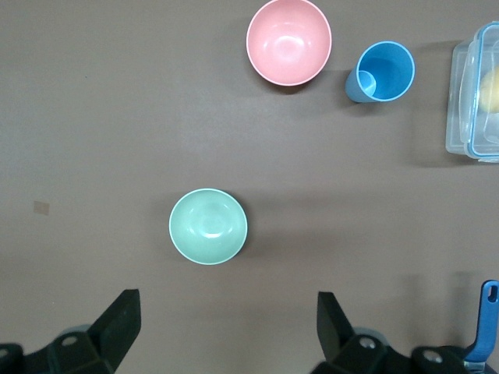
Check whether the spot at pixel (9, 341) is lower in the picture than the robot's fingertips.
yes
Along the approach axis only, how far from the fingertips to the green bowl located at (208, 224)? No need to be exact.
16 inches
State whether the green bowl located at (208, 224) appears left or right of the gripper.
left
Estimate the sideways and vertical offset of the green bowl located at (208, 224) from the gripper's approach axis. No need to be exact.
left 3 inches; down 2 inches
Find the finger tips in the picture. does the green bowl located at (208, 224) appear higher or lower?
higher
